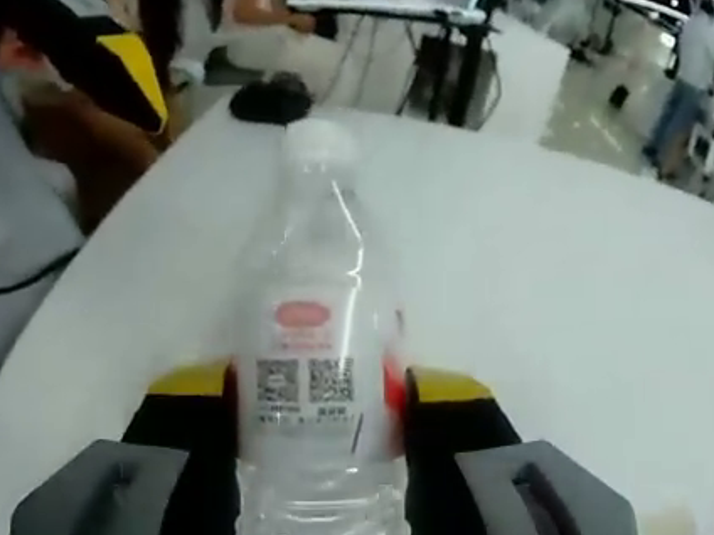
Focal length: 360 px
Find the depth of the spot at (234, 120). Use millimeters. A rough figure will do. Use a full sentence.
The camera is separated from the spot at (234, 120) by 369 mm.
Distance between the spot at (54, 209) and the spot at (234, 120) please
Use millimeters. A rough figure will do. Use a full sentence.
The straight-line distance between the spot at (54, 209) and the spot at (234, 120) is 235 mm.
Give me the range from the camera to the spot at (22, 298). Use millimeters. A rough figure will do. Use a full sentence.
The distance between the lens and the spot at (22, 298) is 173 mm.
